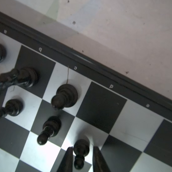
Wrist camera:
sideways move needed to align with the board at (100, 107)? Report lengths in mm.
right: 18
From the wrist camera view, how far is the black pawn at (80, 154) from the fingertips? Report lengths in mm. Number only.
4
What forward distance along the gripper's pointing direction separates the fingertips from the board at (100, 107)? Report lengths in mm. Number only.
19
